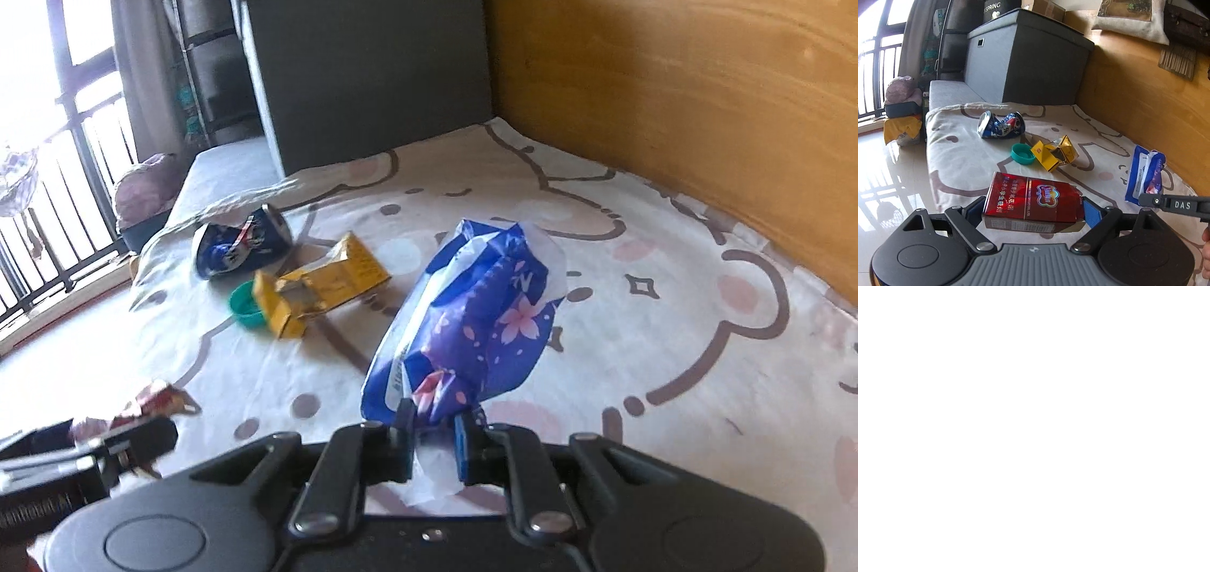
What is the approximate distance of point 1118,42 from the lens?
1.472 ft

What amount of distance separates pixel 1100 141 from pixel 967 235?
0.490 m

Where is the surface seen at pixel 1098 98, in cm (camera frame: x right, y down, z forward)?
(26.5, -25.4, 59.8)

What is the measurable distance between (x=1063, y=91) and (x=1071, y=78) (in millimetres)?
70

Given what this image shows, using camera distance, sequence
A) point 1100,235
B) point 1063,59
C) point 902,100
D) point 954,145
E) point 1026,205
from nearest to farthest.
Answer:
point 1100,235 < point 1026,205 < point 954,145 < point 1063,59 < point 902,100

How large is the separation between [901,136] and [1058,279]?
4.574 ft

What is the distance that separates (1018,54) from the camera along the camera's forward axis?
1.397 ft

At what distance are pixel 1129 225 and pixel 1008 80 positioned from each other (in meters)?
0.499

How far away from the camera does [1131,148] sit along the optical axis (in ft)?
1.582

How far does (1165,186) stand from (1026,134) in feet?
1.348

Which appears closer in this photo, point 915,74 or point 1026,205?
point 1026,205

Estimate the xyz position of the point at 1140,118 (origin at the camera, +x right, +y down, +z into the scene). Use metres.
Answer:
(0.377, -0.147, 0.477)

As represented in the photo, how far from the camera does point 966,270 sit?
0.146 feet

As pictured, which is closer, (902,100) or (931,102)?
(931,102)

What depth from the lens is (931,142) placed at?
291mm

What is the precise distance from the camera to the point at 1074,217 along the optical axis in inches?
4.56

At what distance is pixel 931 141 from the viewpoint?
0.295 m

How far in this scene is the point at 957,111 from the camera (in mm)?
408

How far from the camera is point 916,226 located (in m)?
0.073

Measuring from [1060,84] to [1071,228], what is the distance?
0.579 metres

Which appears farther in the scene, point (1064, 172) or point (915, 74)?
point (915, 74)

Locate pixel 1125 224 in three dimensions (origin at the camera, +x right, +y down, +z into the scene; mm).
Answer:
(57, 39, 84)

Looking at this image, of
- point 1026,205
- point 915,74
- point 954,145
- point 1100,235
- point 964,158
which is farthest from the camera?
point 915,74
